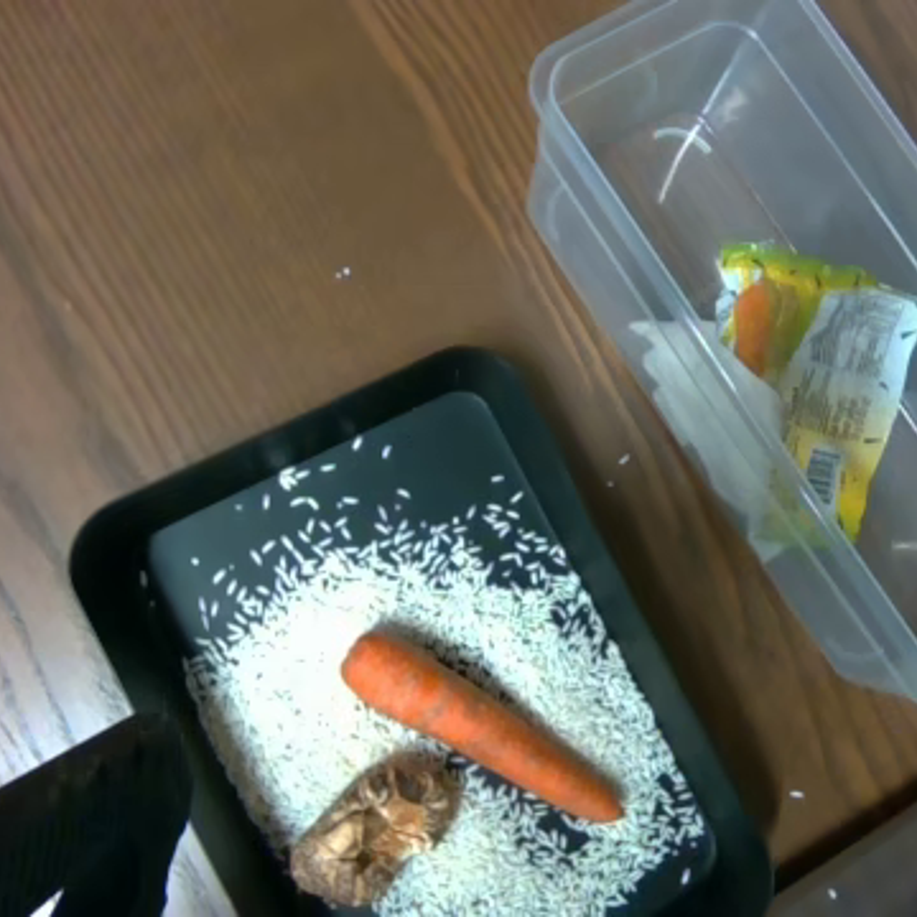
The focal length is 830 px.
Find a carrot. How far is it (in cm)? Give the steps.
Position in the image: (398, 676)
Edge pixels: (350, 654), (617, 797)
Size in the image = sqrt((617 - 350)^2 + (797 - 654)^2) = 303 px
Actual size: about 13.1 cm
Depth = focal length * actual size / size in the image = 830 * 13.1 / 303 = 35.9 cm
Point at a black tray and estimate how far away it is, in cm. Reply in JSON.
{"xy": [143, 632], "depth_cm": 33.5}
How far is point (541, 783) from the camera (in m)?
0.347
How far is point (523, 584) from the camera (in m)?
0.375
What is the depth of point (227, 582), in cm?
34.8
